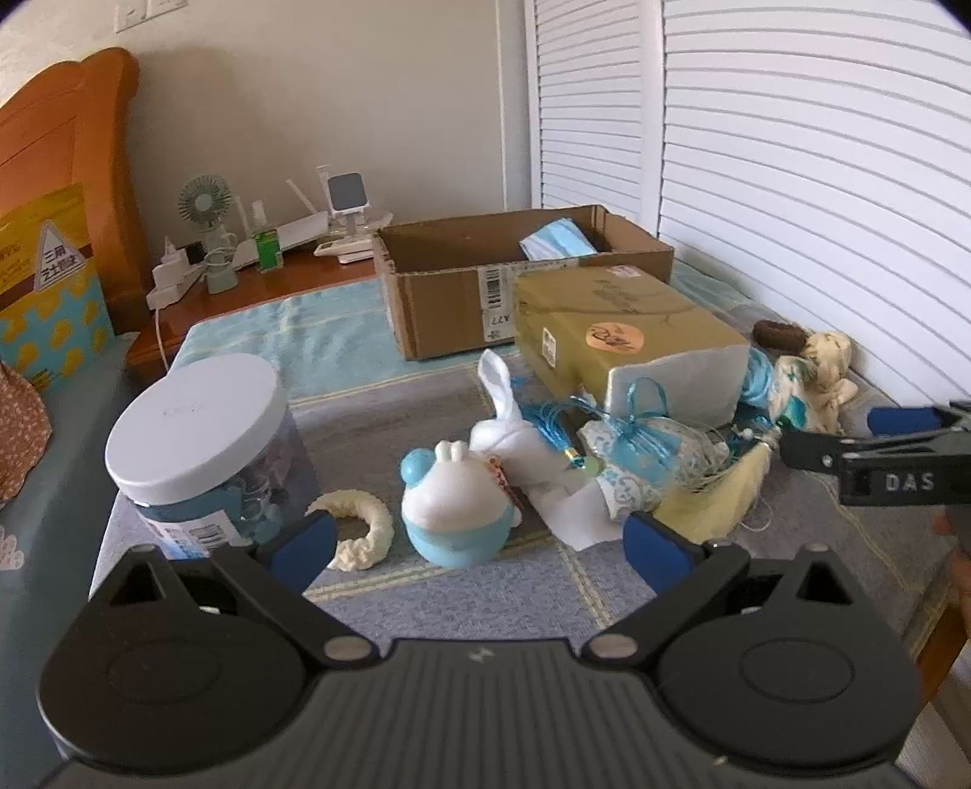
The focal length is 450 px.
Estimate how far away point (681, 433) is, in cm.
19.9
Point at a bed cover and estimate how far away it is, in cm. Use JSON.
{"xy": [328, 340], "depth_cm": 36.3}
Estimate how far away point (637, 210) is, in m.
0.616
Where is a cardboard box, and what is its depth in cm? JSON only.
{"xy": [592, 329], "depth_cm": 22.1}
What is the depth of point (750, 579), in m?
0.076
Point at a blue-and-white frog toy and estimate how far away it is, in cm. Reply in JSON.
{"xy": [456, 513], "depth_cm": 16.5}
